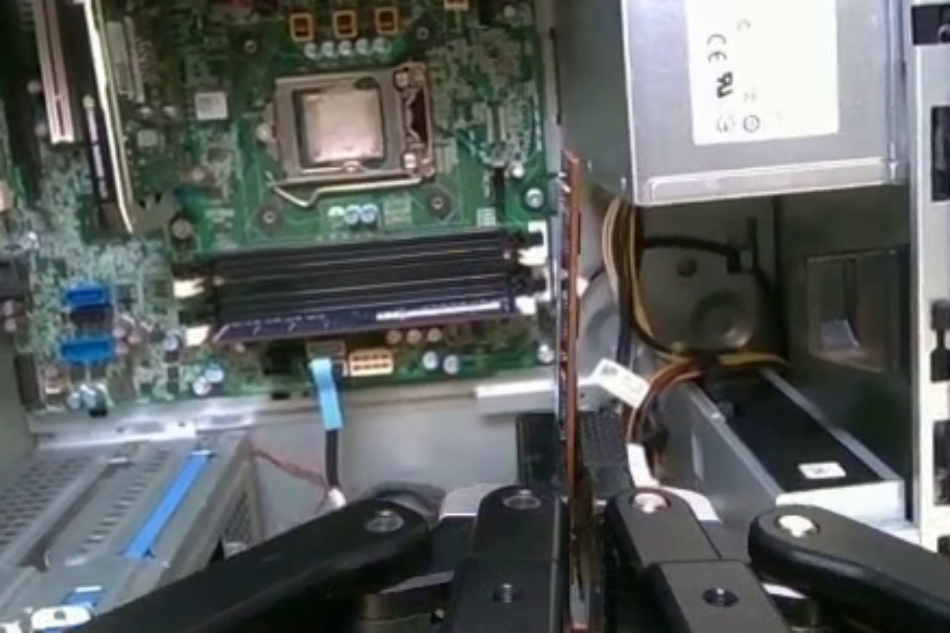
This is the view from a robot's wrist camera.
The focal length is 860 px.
The actual length of the processor socket at [351, 127] is close to 0.066 meters.
A grasp on the processor socket at [351, 127] requires a jaw opening of about 0.047 meters.
As the crow flies, the motherboard at [264, 114] to the processor socket at [351, 127] is 0.038 meters.
